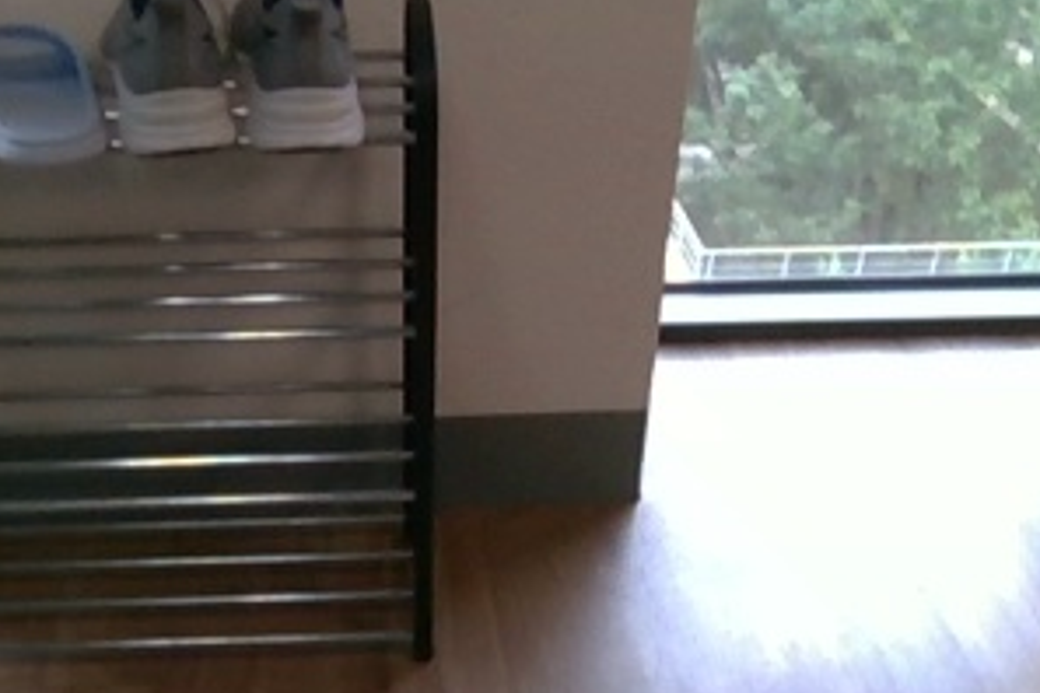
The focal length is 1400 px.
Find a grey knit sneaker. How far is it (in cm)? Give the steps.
Location: (288, 29)
Endpoints: (241, 59), (349, 45)
Size in pixels = sqrt((349 - 241)^2 + (59 - 45)^2) = 109 px
True size: about 8.0 cm
Distance from the camera = focal length * true size / size in pixels = 1400 * 8.0 / 109 = 102.8 cm
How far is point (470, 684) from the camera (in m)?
1.199
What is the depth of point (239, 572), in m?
1.316
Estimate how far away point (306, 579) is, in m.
1.302
